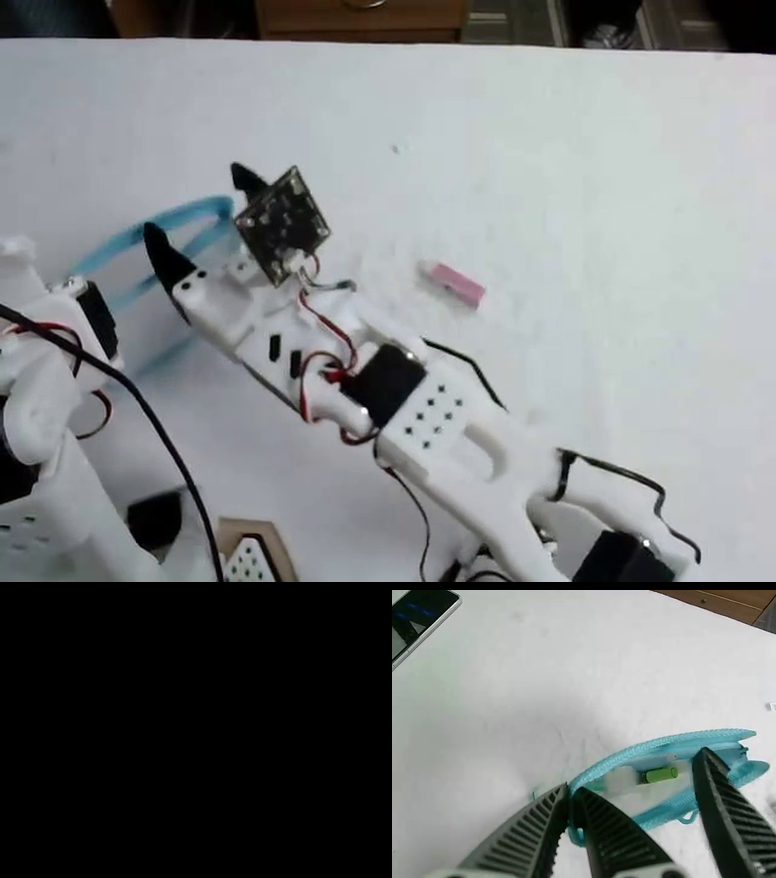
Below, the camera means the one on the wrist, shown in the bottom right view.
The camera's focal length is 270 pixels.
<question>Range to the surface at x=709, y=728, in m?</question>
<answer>0.362 m</answer>
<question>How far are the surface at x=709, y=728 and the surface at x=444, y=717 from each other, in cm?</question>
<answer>35.7 cm</answer>
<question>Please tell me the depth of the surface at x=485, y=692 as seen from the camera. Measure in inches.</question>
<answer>15.1 in</answer>
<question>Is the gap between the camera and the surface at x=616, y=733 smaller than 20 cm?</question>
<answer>no</answer>
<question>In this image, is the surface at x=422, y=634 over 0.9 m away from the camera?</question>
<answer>no</answer>
